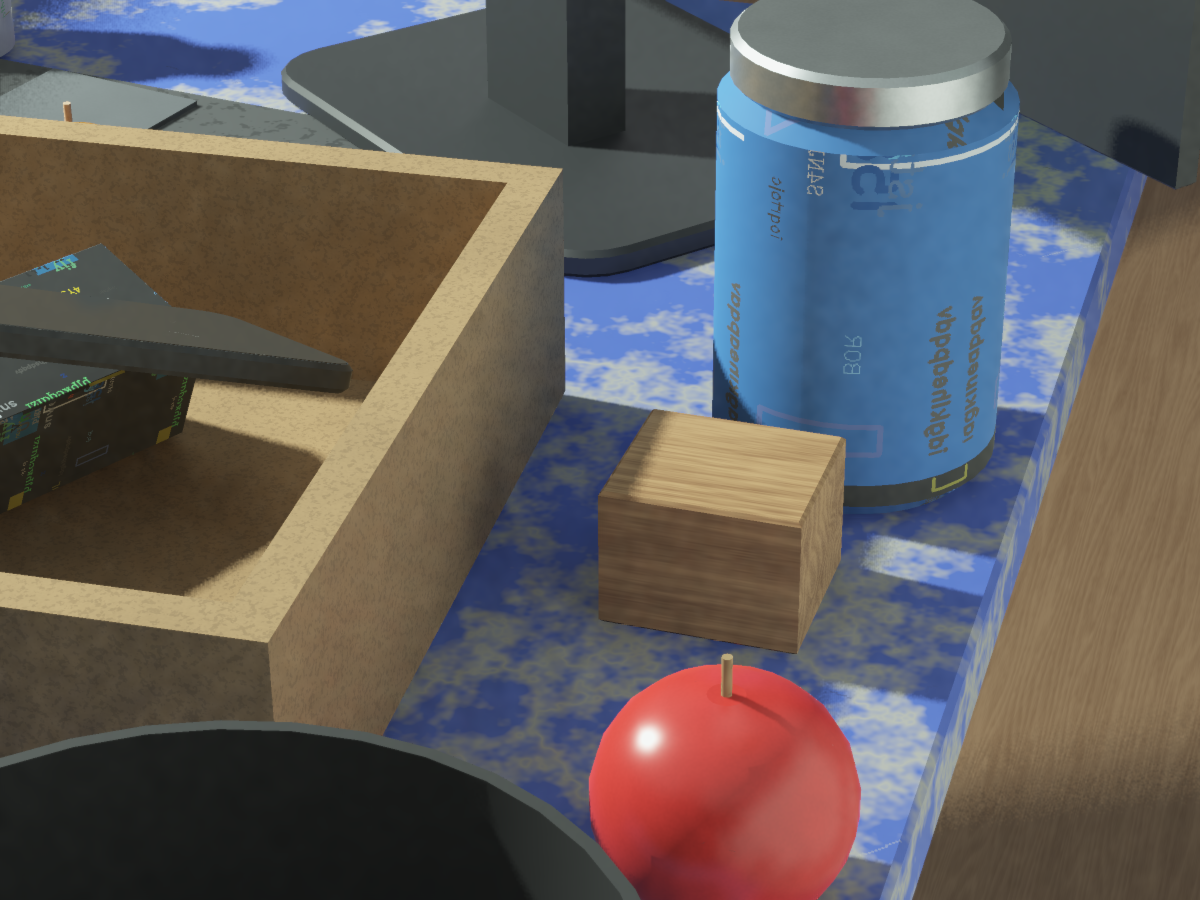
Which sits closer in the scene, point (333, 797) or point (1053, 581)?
point (333, 797)

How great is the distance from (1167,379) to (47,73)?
141.7cm

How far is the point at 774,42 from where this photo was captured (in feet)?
2.488

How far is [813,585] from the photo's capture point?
747 mm

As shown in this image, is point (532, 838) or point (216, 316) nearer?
point (532, 838)

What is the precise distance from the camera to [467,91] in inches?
41.49

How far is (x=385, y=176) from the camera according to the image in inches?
32.65

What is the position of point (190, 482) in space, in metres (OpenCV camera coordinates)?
(-0.119, 0.009, 0.812)

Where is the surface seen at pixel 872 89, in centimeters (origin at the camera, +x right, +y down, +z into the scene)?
(7.2, -9.5, 73.5)

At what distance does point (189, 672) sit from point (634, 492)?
0.516 ft

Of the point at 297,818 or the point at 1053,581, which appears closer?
the point at 297,818

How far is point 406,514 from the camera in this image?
0.706m

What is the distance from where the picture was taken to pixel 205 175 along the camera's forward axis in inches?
33.22

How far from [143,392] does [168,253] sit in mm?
74

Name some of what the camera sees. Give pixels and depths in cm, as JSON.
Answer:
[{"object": "block", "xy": [721, 530], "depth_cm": 72.8}, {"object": "jar", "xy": [866, 235], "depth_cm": 75.3}]

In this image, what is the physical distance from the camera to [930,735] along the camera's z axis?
709mm

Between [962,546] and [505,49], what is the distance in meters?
0.326

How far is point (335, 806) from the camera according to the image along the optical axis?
1.822 ft
